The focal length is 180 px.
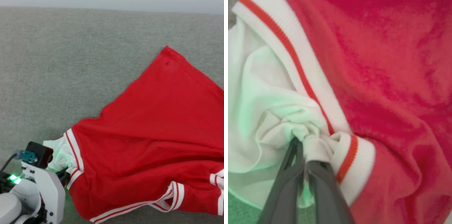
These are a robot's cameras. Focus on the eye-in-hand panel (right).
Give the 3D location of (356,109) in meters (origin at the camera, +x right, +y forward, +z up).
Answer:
(0.010, 0.117, 0.001)

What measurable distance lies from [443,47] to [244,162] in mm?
147

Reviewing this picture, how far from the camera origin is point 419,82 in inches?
5.25

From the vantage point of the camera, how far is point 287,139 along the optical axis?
9.7 centimetres

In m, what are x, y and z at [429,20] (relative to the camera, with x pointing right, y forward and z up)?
(0.061, 0.136, 0.063)

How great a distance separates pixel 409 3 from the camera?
0.136 m

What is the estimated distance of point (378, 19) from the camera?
0.124m

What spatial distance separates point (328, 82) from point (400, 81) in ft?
0.164

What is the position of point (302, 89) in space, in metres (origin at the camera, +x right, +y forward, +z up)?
(-0.021, 0.102, 0.013)

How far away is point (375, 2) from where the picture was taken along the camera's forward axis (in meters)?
0.126

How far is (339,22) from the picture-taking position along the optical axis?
10.9 cm

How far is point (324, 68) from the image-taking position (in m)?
0.106

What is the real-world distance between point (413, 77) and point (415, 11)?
0.154 ft

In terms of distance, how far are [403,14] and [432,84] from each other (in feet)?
0.170

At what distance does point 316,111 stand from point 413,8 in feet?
0.335

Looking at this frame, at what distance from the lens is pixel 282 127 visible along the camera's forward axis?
9.4cm

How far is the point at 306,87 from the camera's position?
10.4cm
